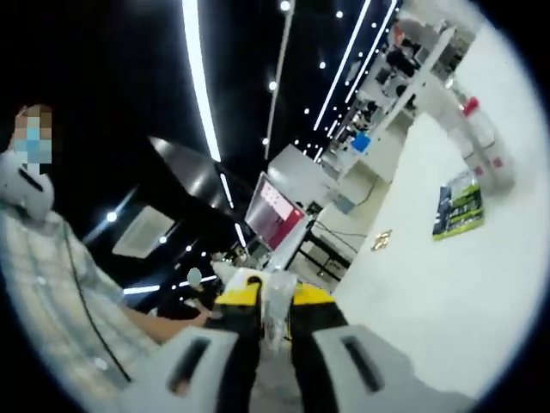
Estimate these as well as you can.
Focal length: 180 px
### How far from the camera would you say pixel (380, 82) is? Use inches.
137.4 inches

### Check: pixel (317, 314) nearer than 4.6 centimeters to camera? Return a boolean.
false

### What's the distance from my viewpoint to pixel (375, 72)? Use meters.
3.536 meters

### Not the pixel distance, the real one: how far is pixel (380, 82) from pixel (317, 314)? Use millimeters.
5663 millimeters

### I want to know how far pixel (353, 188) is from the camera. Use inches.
133.5 inches

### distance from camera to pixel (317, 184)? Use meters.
4.475 meters

